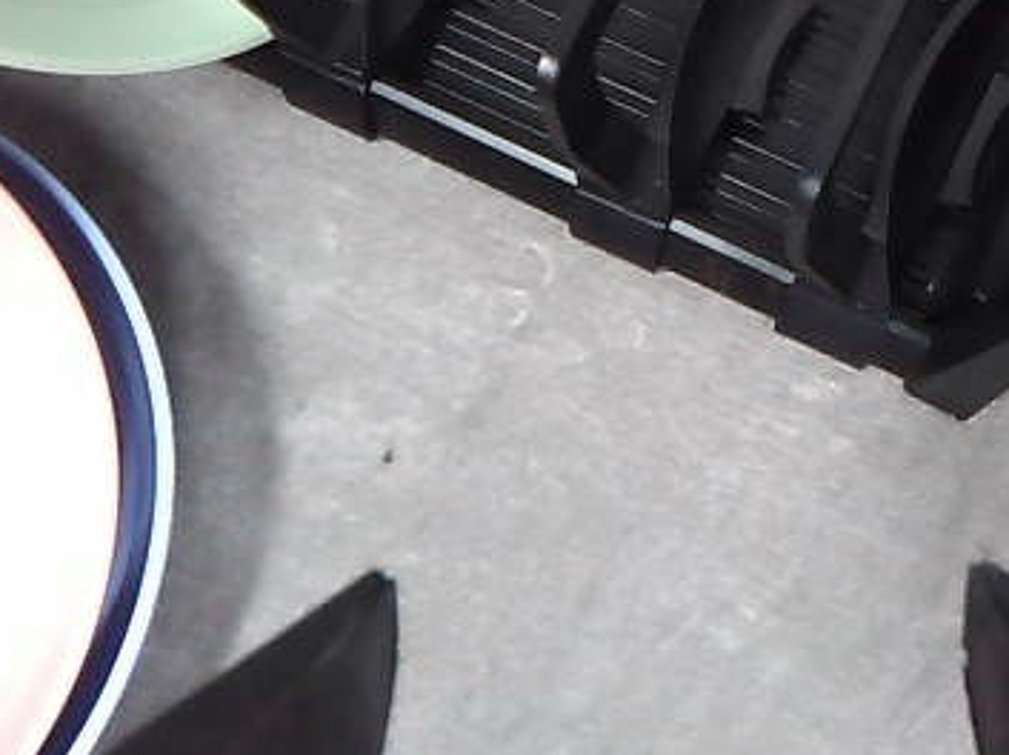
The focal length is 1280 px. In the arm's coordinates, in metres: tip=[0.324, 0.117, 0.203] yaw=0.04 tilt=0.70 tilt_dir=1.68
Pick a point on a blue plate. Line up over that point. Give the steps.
Blue plate: pixel (132, 364)
Where the gripper would land: (714, 683)
Error right in the image ≈ -0.127 m
Error up in the image ≈ 0.065 m
Image right, in the arm's axes = (cos(yaw), sin(yaw)) = (cos(0.04), sin(0.04)) = (0.999, 0.040)
Image up, in the arm's axes = (-sin(yaw), cos(yaw)) = (-0.040, 0.999)
Move = error right · image right + error up · image up = -0.127 · (0.999, 0.040) + 0.065 · (-0.040, 0.999) = (-0.129, 0.060) m
Target = tip + move = (0.324, 0.117) + (-0.129, 0.060) = (0.195, 0.177) m
Length of the move = √((-0.129)² + 0.060²) = 0.142 m
Lined up to begin with (within 0.02 m)? 0.142 ≥ 0.02, so no
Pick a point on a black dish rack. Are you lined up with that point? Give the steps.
Black dish rack: pixel (813, 84)
Where the gripper would land: (714, 683)
Error right in the image ≈ 0.024 m
Error up in the image ≈ 0.142 m
Image right, in the arm's axes = (cos(yaw), sin(yaw)) = (cos(0.04), sin(0.04)) = (0.999, 0.040)
Image up, in the arm's axes = (-sin(yaw), cos(yaw)) = (-0.040, 0.999)
Move = error right · image right + error up · image up = 0.024 · (0.999, 0.040) + 0.142 · (-0.040, 0.999) = (0.018, 0.143) m
Target = tip + move = (0.324, 0.117) + (0.018, 0.143) = (0.342, 0.260) m
Length of the move = √(0.018² + 0.143²) = 0.144 m
Lined up (within 0.02 m)? 0.144 ≥ 0.02, so no
